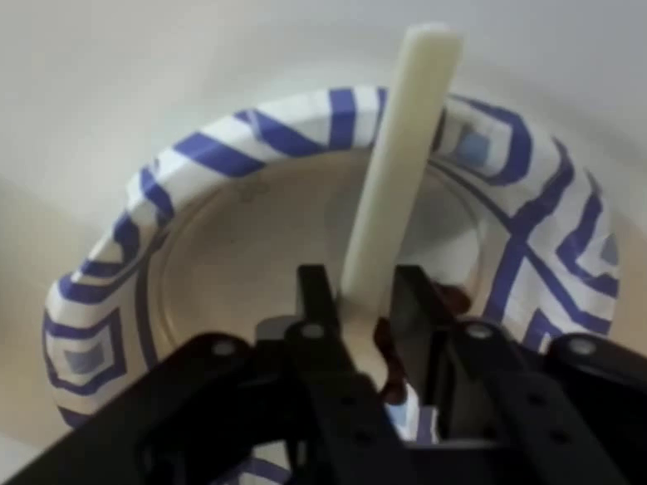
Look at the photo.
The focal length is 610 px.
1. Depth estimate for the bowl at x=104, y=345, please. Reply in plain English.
Along the camera's viewing axis, the bowl at x=104, y=345 is 0.148 m out.
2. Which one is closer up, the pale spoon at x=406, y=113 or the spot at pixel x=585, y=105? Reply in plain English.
Looking at the pale spoon at x=406, y=113 and the spot at pixel x=585, y=105, what sits nearer the lens is the pale spoon at x=406, y=113.
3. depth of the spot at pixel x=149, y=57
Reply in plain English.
The camera is separated from the spot at pixel x=149, y=57 by 0.142 m.
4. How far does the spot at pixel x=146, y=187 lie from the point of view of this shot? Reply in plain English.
The depth of the spot at pixel x=146, y=187 is 0.123 m.
